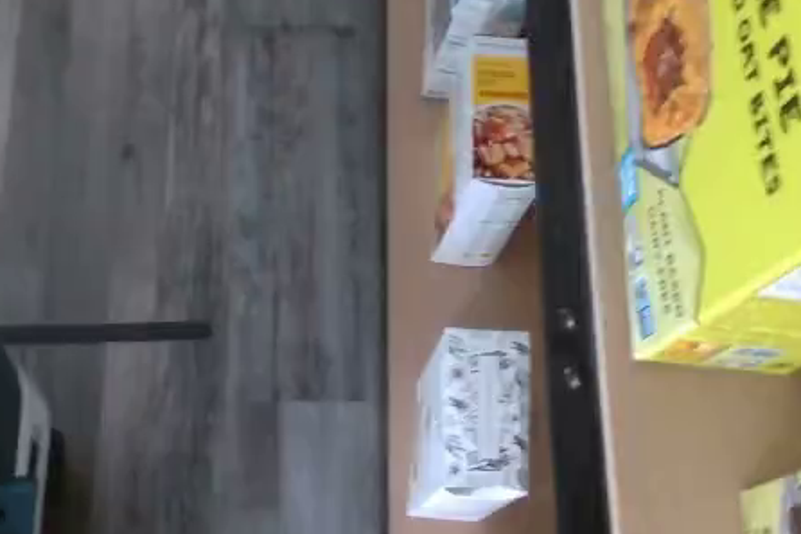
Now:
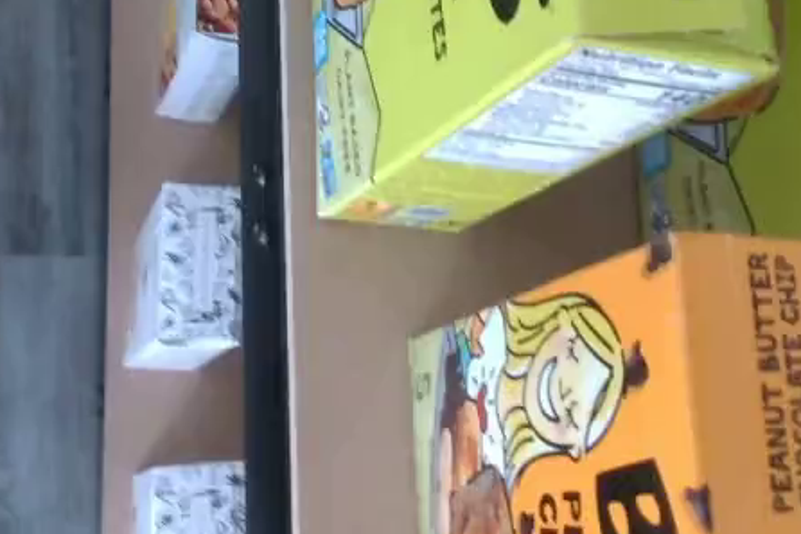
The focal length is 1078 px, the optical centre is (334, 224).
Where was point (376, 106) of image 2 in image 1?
[698, 245]
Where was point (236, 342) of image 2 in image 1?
[526, 493]
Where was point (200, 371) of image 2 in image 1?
[486, 523]
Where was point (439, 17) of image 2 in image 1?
[768, 151]
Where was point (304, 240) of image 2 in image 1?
[619, 383]
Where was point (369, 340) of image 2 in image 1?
[697, 491]
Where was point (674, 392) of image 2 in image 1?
out of view
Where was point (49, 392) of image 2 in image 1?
out of view
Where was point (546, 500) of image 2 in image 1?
out of view
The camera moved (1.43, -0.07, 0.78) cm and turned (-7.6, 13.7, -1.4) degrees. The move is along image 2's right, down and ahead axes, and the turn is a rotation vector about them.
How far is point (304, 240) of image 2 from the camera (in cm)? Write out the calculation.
Match in image 1: (619, 383)
Lens distortion: small
Corrected for the turn = (619, 383) rotated by (7.6, -13.7, 1.4) degrees = (351, 239)
Disparity in x = 351 - 304 = 47 px
Pixels from centre = 351 - 334 = 17 px
Depth = (focal length * move right - pixels from centre * move ahead) / disparity = (1078 * 1.43 - 17 * 0.78) / 47 = (1541.54 - 13.26) / 47 = 1528.28 / 47 = 32.5 cm
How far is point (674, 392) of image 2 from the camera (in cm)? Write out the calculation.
Match in image 1: out of view, so can't triangulate
Estimated depth ≈ 19.6 cm
